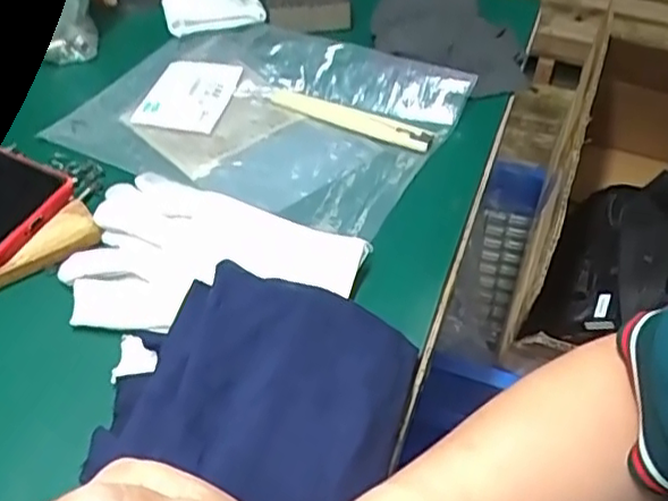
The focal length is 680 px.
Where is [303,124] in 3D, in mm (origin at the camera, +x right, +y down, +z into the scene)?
(-23, -93, 502)

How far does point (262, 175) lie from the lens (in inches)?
18.01

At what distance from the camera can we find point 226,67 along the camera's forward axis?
524 millimetres

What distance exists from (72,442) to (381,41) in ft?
1.27

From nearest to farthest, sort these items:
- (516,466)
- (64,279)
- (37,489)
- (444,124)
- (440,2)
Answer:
1. (516,466)
2. (37,489)
3. (64,279)
4. (444,124)
5. (440,2)

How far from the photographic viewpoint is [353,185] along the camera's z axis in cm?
45.4

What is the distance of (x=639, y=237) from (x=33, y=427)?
57.3 cm

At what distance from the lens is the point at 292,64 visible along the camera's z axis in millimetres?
532

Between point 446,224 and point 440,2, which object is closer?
point 446,224

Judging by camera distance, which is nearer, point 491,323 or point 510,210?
point 491,323

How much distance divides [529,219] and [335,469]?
553 millimetres

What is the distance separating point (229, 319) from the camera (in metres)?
0.34

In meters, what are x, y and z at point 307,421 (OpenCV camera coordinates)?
(-0.012, 0.077, 0.307)

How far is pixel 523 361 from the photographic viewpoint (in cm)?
60.0

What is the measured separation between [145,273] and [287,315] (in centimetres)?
9.4

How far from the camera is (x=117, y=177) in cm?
45.7

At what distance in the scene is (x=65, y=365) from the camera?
0.36 meters

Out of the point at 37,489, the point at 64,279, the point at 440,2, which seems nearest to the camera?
the point at 37,489

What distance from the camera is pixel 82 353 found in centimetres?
36.6

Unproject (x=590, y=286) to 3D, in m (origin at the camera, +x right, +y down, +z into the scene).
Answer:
(0.244, 0.034, 0.650)

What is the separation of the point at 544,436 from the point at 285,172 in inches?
9.49

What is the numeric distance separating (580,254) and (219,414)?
471 millimetres
